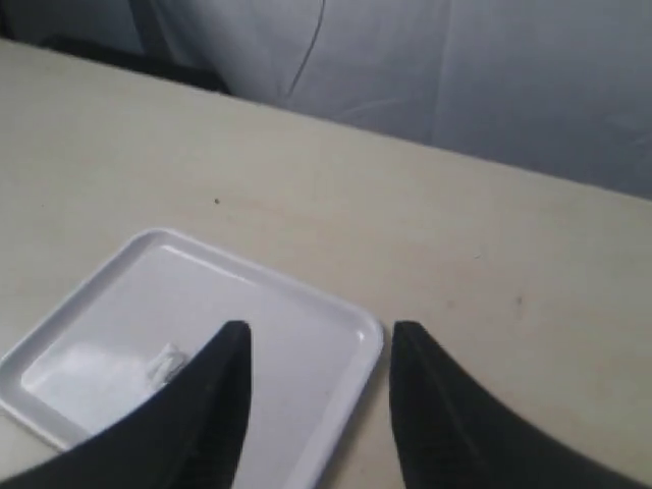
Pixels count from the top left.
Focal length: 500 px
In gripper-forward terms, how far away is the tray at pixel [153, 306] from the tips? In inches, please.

I'd say 11.1 inches.

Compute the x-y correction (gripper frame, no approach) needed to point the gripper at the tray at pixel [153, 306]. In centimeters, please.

The gripper should go 14.3 centimeters left and 14.6 centimeters down.

